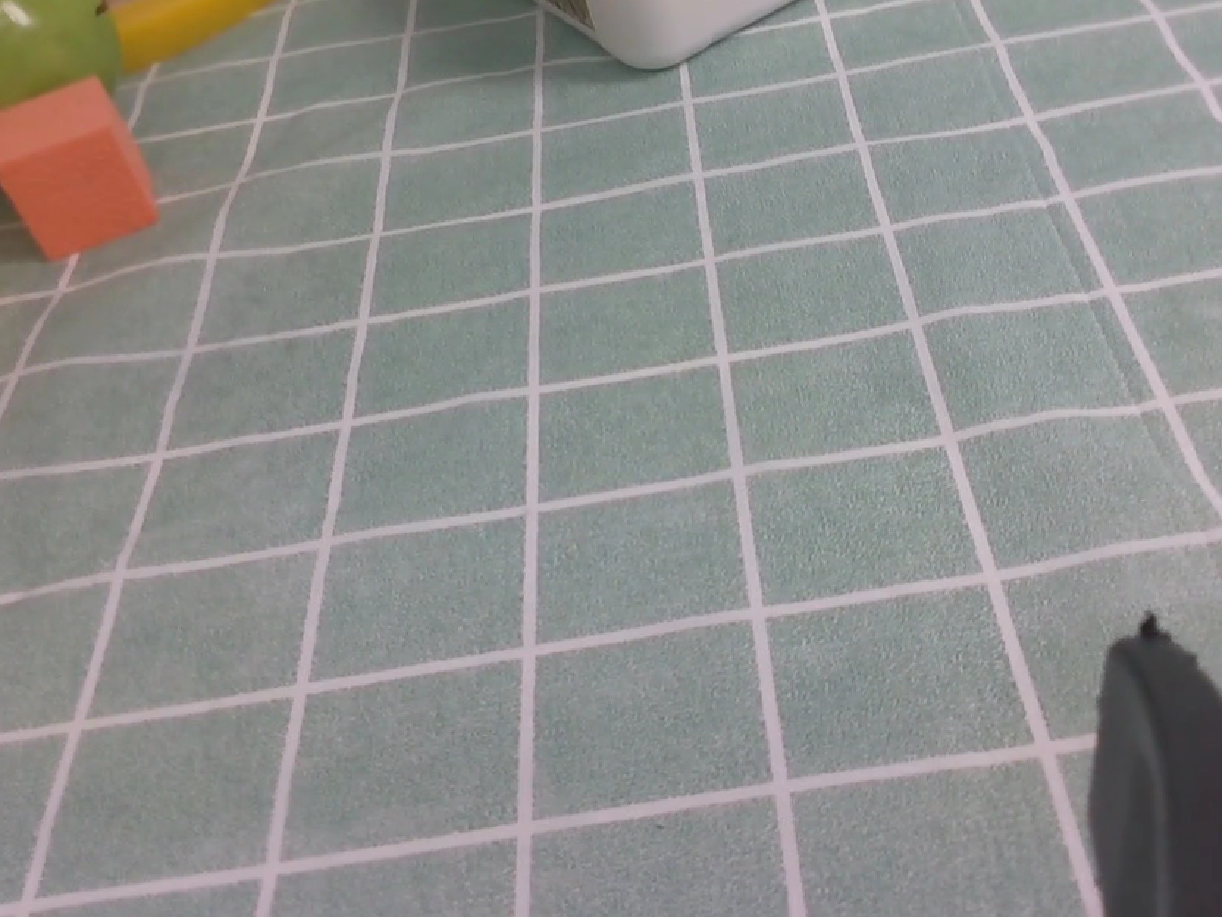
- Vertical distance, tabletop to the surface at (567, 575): 0 centimeters
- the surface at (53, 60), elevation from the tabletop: 4 centimeters
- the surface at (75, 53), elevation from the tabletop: 4 centimeters
